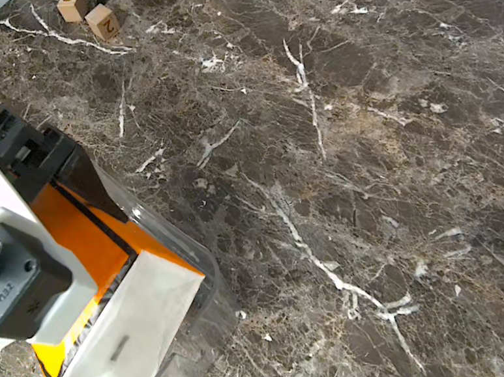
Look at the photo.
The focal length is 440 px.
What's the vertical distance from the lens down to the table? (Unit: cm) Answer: 40.5 centimeters
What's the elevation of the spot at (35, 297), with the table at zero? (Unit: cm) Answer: 25.3 centimeters
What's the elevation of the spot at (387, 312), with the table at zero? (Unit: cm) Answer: 0.0 centimeters
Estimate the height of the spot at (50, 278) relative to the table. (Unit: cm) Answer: 25.4 centimeters
